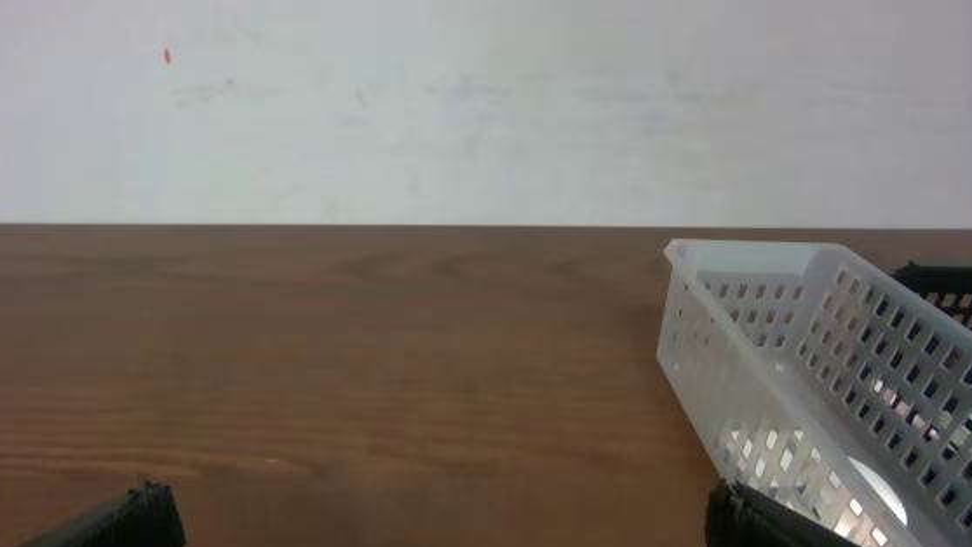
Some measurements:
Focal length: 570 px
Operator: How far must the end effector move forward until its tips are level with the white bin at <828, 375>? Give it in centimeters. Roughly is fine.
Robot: 25 centimeters.
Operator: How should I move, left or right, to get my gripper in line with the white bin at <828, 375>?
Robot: Right.
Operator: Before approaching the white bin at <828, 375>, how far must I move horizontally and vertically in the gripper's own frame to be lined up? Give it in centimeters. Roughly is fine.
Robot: 27 centimeters right, 13 centimeters down.
